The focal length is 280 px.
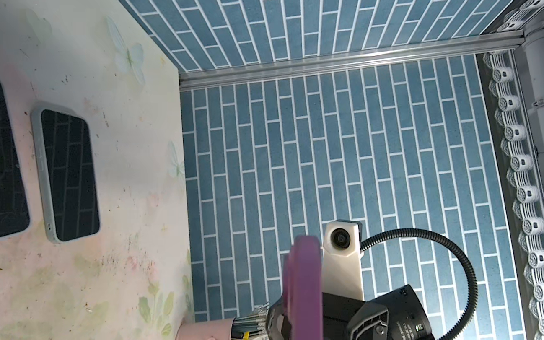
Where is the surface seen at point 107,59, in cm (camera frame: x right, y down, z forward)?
(-26.2, -16.6, 50.6)

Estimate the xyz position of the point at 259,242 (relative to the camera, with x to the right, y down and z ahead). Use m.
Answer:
(-0.029, 0.184, 0.757)

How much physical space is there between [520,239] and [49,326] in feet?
3.104

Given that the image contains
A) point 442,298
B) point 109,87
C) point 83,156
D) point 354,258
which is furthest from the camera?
point 442,298

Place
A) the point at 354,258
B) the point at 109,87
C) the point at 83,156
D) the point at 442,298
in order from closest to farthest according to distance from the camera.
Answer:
the point at 354,258 → the point at 83,156 → the point at 109,87 → the point at 442,298

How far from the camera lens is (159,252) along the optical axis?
575 mm

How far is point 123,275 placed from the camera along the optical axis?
1.523 feet

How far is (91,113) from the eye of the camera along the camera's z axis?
45.0 centimetres

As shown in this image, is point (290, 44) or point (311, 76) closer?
point (290, 44)

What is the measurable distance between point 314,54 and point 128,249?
24.57 inches

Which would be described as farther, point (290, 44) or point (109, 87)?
point (290, 44)

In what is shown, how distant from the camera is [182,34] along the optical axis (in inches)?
26.55

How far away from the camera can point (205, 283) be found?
30.01 inches

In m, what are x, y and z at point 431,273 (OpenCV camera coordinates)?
(0.417, 0.252, 0.673)

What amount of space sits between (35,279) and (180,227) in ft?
1.151

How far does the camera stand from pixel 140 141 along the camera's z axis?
0.561 metres

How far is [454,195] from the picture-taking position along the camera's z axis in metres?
0.694

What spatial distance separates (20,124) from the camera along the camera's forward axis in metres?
0.342

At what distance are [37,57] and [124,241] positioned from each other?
25.7cm

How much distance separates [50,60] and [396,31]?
697mm

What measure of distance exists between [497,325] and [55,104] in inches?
38.59

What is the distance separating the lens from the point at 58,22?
0.417 metres

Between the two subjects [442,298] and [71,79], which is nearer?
[71,79]
